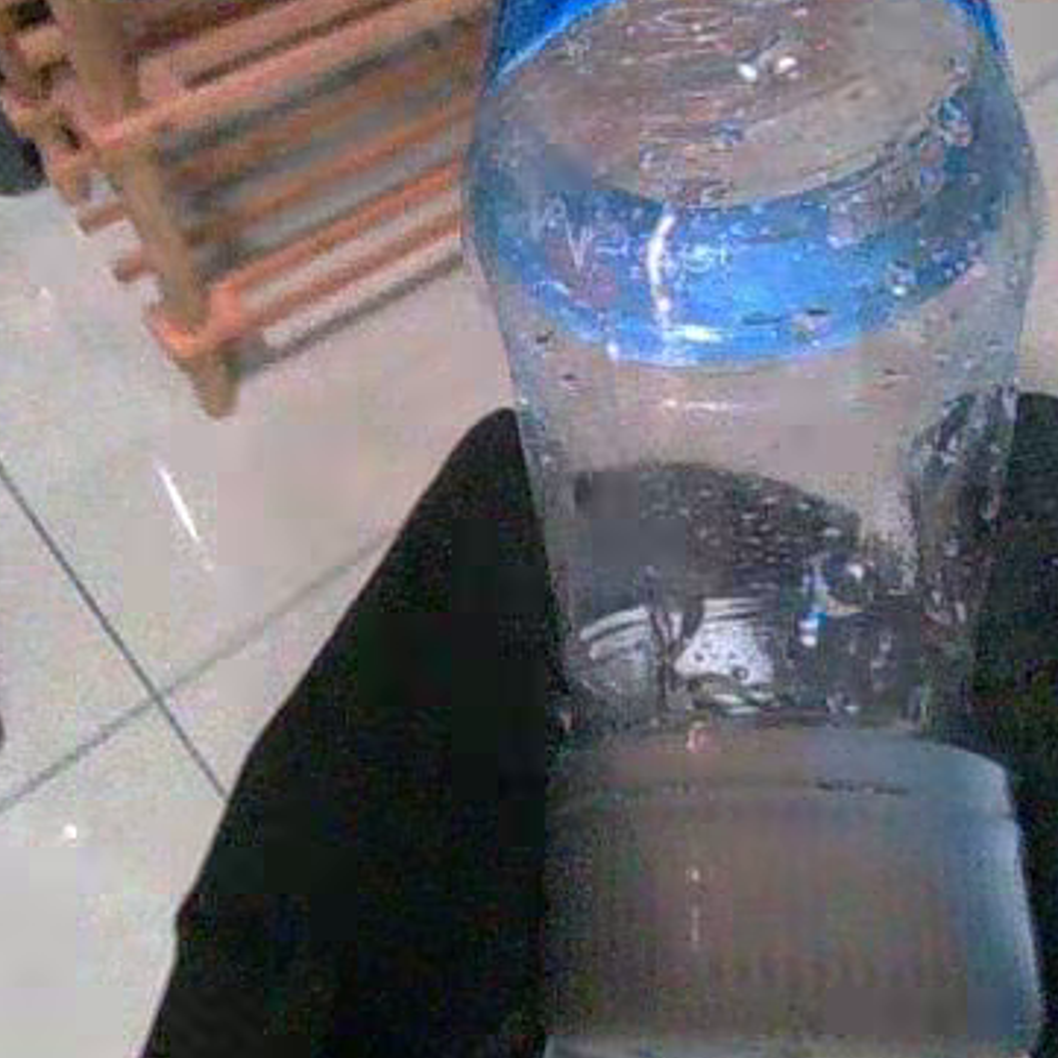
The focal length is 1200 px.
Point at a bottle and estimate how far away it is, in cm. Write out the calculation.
Location: (754, 230)
Opposite edges: (512, 377), (1016, 375)
Size in the image = √((1016 − 512)² + (377 − 375)²) = 504 px
True size ≈ 3.3 cm
Depth = focal length × true size ÷ size in the image = 1200 × 3.3 ÷ 504 = 7.9 cm
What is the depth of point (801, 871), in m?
0.062
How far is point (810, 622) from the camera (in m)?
0.070
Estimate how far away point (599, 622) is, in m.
0.073
